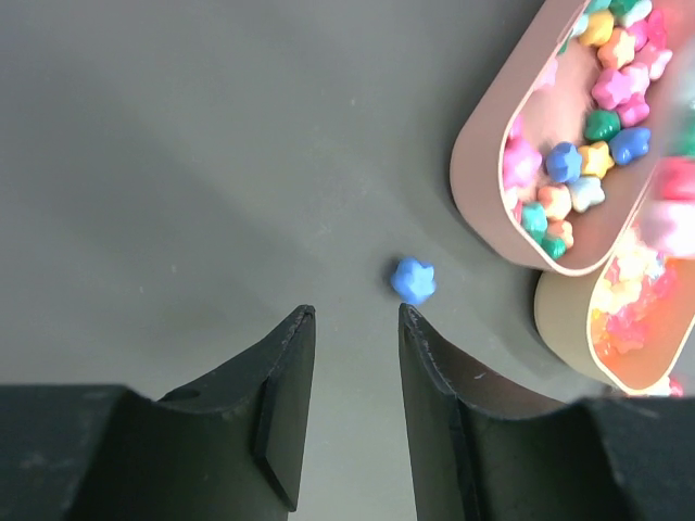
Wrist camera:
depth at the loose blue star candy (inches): 8
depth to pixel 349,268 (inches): 8
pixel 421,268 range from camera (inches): 8
